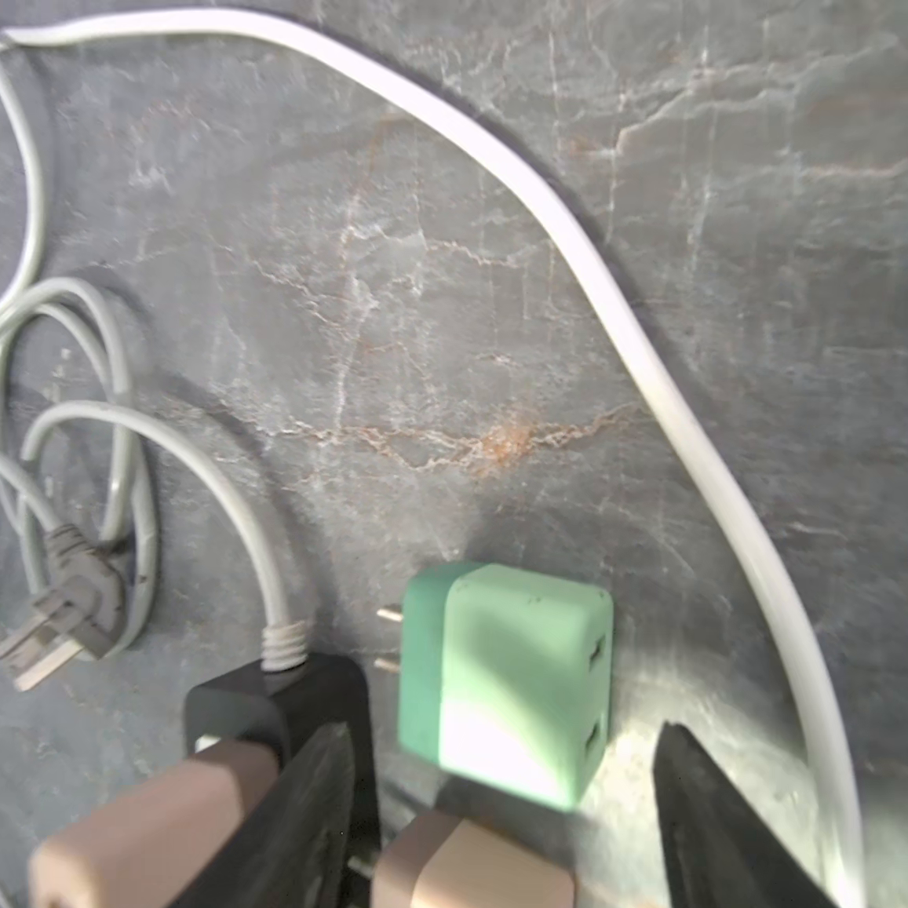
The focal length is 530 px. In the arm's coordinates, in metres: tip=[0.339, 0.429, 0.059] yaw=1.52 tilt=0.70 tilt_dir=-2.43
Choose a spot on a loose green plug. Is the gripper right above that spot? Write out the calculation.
Loose green plug: at (523, 685)
Going straight down, the gripper lands at: (535, 715)
Error right in the image ≈ -0.003 m
Error up in the image ≈ 0.006 m
Image right, in the arm's axes = (cos(yaw), sin(yaw)) = (cos(1.52), sin(1.52)) = (0.051, 0.999)
Image up, in the arm's axes = (-sin(yaw), cos(yaw)) = (-0.999, 0.051)
Move = error right × image right + error up × image up = -0.003 × (0.051, 0.999) + 0.006 × (-0.999, 0.051) = (-0.006, -0.003) m
Goal = tip + move = (0.339, 0.429) + (-0.006, -0.003) = (0.333, 0.426) m
Distance to move = √((-0.006)² + (-0.003)²) = 0.007 m
Lined up (within 0.02 m)? 0.007 < 0.02, so yes
